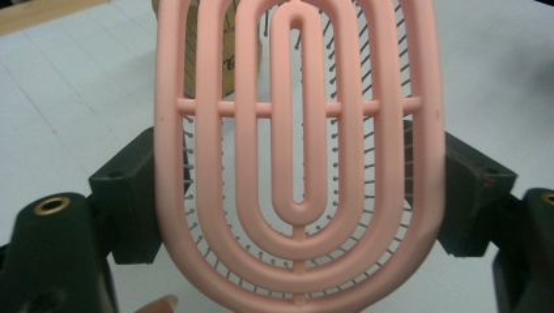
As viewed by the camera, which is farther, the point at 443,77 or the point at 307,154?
the point at 443,77

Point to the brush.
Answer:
[297,157]

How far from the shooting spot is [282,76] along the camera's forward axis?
2.77 inches

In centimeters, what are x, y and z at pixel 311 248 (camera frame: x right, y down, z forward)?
(0.8, 2.3, 7.0)

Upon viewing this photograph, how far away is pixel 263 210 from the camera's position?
0.599 feet

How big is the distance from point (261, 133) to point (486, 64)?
250 millimetres

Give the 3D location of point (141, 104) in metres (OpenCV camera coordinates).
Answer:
(-0.110, -0.042, 0.230)

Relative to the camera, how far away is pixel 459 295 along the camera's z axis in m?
0.160

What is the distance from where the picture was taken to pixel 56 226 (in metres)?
0.056

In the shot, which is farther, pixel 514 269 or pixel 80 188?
pixel 80 188

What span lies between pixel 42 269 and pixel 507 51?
1.342 feet

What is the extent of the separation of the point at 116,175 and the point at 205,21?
0.042 m

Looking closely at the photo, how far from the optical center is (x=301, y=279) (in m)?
0.071

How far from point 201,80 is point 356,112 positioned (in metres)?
0.038

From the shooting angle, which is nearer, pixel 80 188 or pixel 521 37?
pixel 80 188

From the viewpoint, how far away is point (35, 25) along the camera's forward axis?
0.941 ft

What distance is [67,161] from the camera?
19.6 cm

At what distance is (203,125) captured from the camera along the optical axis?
2.61 inches
